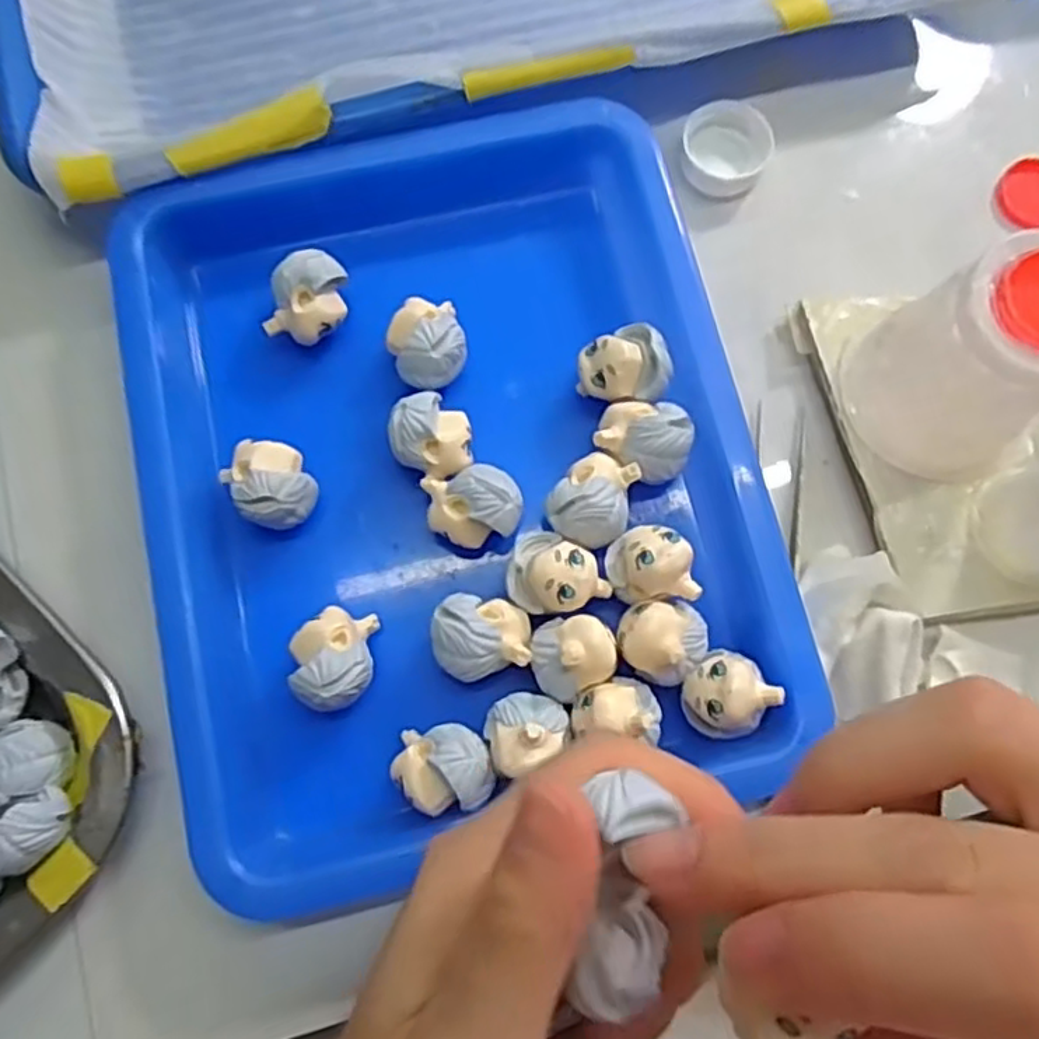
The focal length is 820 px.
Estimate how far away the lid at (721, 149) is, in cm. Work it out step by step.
Edge pixels: (727, 100), (727, 199)
Real span ≈ 3.4 cm
Span in the image = 199 - 100 = 99 px
Distance from the camera = focal length · real span / span in the image = 820 · 3.4 / 99 = 28.2 cm
